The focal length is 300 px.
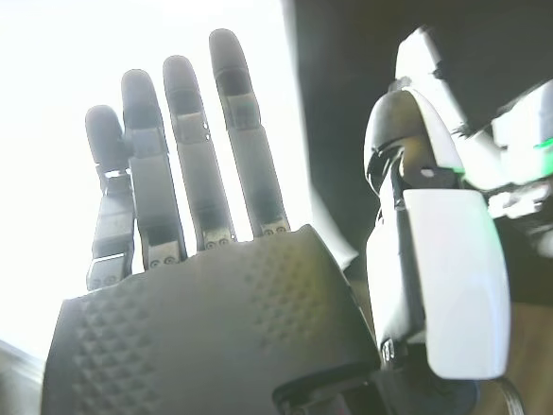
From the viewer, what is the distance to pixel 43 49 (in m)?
0.349

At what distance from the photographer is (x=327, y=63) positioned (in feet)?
1.823

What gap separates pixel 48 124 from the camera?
0.371 meters

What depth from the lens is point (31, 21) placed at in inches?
13.32

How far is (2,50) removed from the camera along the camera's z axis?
1.108 feet

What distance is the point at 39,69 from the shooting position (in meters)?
0.353

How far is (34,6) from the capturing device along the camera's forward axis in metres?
0.335
